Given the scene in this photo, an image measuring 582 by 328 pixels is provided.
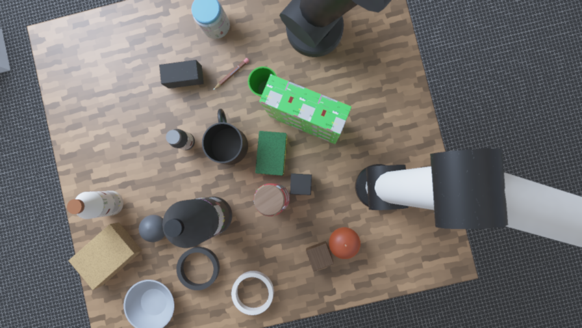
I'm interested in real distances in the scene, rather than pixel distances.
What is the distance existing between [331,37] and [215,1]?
0.880 ft

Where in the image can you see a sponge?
[271, 153]

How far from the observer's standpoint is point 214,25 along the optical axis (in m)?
1.007

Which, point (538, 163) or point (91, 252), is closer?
point (91, 252)

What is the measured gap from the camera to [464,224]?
0.492 metres

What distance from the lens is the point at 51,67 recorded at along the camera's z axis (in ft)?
3.659

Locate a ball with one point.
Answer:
[151,228]

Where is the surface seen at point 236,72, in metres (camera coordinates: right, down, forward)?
(-0.129, -0.215, 1.085)

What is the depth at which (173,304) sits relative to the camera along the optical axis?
1039mm

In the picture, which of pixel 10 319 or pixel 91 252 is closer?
pixel 91 252

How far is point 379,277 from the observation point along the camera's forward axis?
1.053 m

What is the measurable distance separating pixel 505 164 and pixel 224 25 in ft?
4.640

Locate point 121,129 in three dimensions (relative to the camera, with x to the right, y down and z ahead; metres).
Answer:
(-0.404, -0.083, 1.100)

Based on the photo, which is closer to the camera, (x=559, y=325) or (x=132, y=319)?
(x=132, y=319)

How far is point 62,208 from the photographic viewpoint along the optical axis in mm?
2029

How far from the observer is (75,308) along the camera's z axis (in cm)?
200.7

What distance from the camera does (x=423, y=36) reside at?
197.7 centimetres

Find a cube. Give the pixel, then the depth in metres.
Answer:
(319,256), 1.014 metres

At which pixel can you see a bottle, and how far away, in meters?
[180,139], 0.999 meters

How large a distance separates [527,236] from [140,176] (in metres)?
1.598

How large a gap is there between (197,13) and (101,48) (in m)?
0.287
